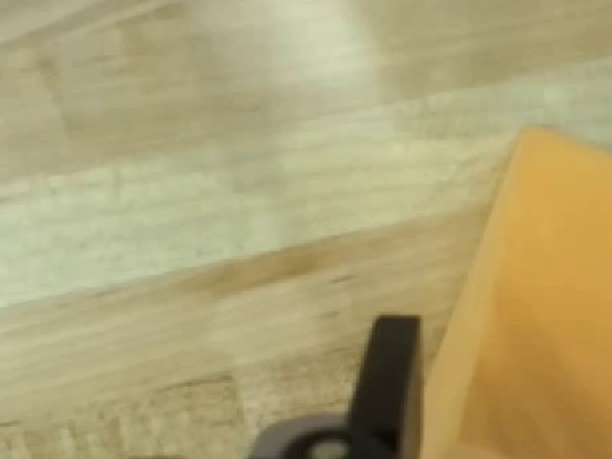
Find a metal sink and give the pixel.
I can't tell, because I don't see any metal sink.

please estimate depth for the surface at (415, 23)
About 21.1 cm.

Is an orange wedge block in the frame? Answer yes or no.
Yes.

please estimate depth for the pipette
I don't see any pipette in this image.

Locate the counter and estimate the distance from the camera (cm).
(124, 99), 22.3 cm

